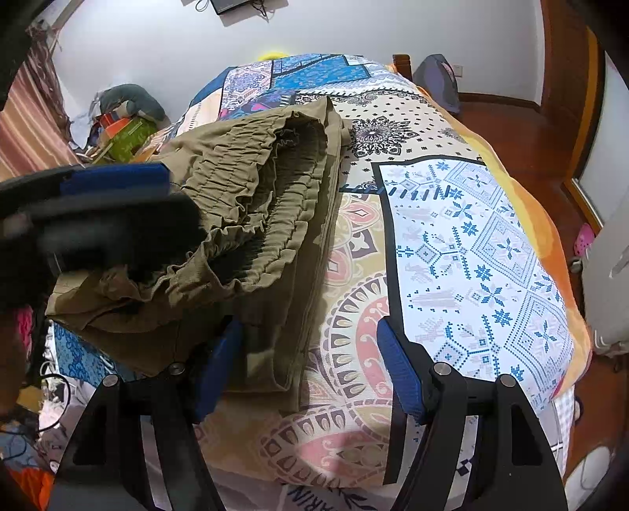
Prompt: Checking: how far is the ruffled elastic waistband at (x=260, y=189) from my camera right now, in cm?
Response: 13.4

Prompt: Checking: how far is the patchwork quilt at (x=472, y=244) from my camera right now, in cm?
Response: 14.5

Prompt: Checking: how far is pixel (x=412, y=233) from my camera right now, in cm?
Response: 16.1

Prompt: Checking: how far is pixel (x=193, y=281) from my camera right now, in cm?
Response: 7.9

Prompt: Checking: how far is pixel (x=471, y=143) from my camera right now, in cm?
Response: 22.4

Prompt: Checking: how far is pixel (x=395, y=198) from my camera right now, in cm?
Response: 18.1

